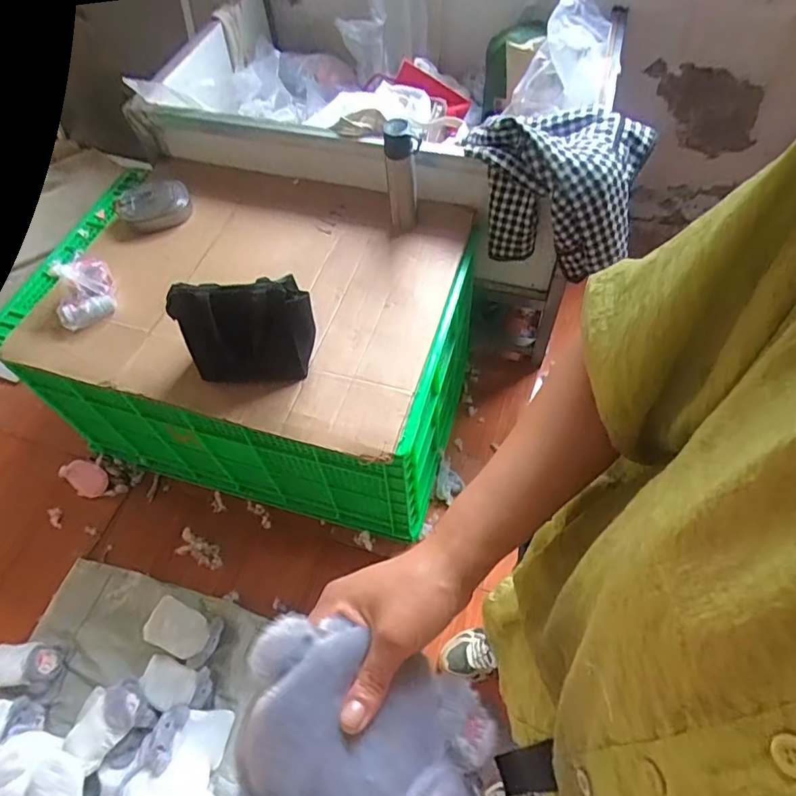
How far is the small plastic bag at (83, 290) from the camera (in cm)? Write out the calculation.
Edge pixels: (78, 257), (89, 327)
Real span: about 14.9 cm
Apparent span = sqrt((89 - 78)^2 + (327 - 257)^2) = 71 px
Focal length: about 530 px
Distance = focal length * real span / apparent span = 530 * 14.9 / 71 = 111.2 cm
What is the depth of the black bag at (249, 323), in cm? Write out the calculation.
Edge pixels: (166, 312), (313, 312)
Real span: about 26.5 cm
Apparent span = 313 - 166 = 147 px
Distance = focal length * real span / apparent span = 530 * 26.5 / 147 = 95.5 cm
